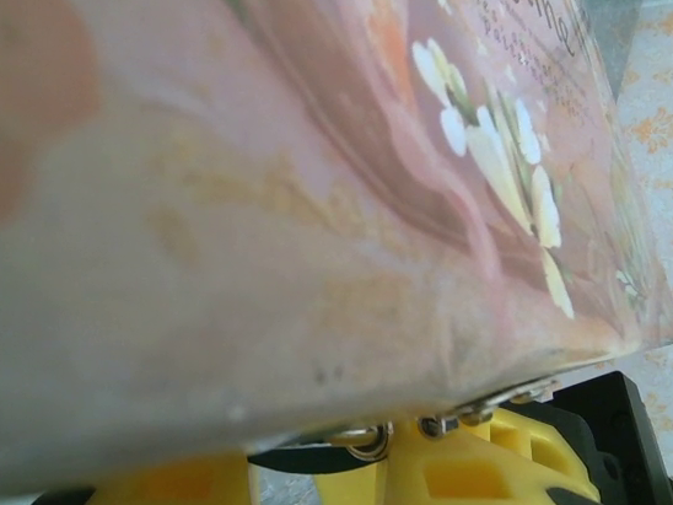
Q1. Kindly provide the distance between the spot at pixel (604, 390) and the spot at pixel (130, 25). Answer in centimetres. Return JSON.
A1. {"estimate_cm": 16.9}

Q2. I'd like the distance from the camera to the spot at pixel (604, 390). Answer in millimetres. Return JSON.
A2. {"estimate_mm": 158}

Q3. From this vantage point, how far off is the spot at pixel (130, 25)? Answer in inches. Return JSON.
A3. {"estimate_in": 1.6}

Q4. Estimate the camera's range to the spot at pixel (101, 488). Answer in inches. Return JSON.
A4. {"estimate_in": 2.4}

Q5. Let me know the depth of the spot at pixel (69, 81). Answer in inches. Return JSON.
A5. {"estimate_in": 1.5}

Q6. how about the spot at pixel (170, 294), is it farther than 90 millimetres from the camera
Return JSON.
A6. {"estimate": false}

